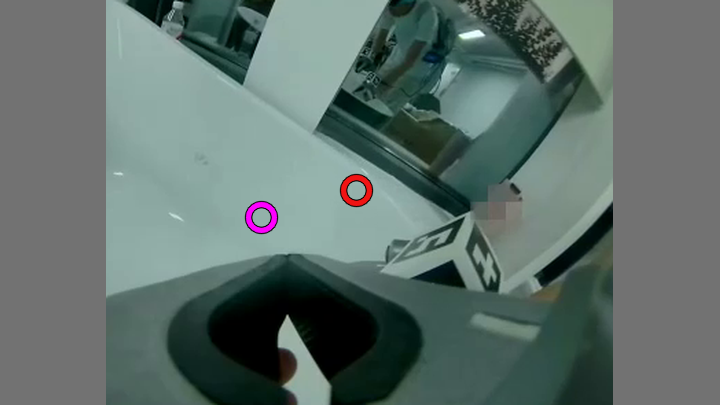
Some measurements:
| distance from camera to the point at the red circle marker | 0.47 m |
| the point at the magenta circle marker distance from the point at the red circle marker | 0.26 m |
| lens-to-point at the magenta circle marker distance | 0.51 m |
